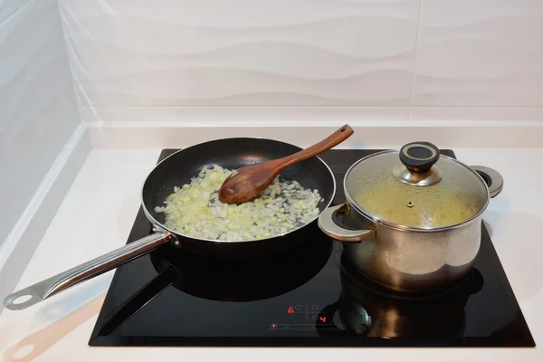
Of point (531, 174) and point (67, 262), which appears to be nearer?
point (67, 262)

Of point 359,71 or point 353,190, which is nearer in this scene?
point 353,190

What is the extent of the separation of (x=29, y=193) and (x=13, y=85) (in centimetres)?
19

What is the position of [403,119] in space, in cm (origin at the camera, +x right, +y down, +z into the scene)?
(30, -14, 116)

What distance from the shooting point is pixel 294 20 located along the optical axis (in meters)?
1.04

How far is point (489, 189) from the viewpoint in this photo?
32.7 inches

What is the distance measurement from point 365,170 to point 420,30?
1.30ft

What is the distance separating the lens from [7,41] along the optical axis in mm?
862

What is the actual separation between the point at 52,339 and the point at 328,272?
0.43 metres

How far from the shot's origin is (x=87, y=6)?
1.05m

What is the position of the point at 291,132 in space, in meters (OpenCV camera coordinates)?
(0.05, -0.11, 1.16)

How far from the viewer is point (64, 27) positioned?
108cm

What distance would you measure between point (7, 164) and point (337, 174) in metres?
0.63

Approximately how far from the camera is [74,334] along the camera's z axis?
2.43ft

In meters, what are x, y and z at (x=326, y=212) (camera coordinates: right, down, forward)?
(0.08, 0.05, 0.78)

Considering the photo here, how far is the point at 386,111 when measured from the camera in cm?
115

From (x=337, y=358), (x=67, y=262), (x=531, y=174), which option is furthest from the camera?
(x=531, y=174)

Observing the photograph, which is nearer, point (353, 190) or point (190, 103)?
point (353, 190)

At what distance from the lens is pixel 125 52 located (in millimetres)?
1087

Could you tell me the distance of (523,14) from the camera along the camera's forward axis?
103 cm

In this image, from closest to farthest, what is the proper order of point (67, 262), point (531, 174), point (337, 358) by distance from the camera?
point (337, 358)
point (67, 262)
point (531, 174)

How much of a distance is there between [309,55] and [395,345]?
2.05ft

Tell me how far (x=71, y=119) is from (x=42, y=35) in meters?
0.20
